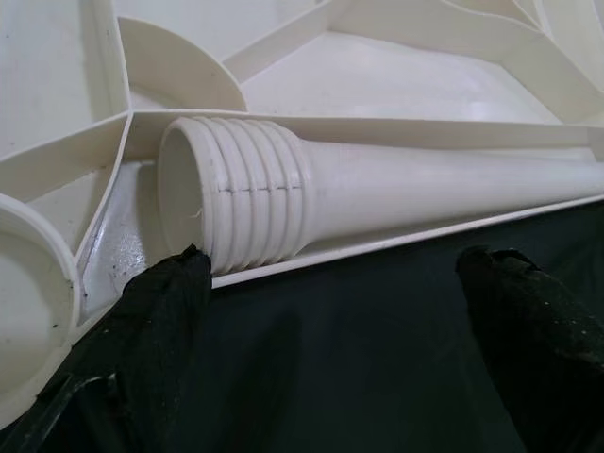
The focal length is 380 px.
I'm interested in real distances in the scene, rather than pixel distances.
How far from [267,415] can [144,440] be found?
7.8 centimetres

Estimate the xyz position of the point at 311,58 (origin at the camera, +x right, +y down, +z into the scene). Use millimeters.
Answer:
(4, -79, 185)

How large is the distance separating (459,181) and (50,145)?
0.468ft

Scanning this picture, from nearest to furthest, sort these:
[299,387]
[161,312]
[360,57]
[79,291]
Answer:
[161,312] < [79,291] < [299,387] < [360,57]

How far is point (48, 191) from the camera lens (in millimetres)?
115

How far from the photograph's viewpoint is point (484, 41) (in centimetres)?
25.2

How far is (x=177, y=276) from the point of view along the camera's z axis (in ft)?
0.265

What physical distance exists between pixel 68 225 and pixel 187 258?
47 millimetres

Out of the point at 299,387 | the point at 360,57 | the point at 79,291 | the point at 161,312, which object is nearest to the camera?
the point at 161,312

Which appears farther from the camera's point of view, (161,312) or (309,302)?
(309,302)

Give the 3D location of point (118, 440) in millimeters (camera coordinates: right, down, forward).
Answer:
(-29, 34, 60)

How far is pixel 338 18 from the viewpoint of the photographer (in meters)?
0.195

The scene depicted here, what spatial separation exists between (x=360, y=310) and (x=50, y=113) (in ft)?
0.432

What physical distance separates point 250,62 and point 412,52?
0.380 feet

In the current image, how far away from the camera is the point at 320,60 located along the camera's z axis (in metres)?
0.187

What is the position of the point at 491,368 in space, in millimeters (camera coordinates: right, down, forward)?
(40, 31, 81)

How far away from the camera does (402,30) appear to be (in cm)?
21.6

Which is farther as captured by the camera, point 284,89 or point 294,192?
point 284,89

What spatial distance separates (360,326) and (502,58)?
22.9cm

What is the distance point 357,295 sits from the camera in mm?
164

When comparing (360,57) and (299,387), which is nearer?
(299,387)

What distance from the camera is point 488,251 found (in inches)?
3.49

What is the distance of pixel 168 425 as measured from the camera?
0.237ft
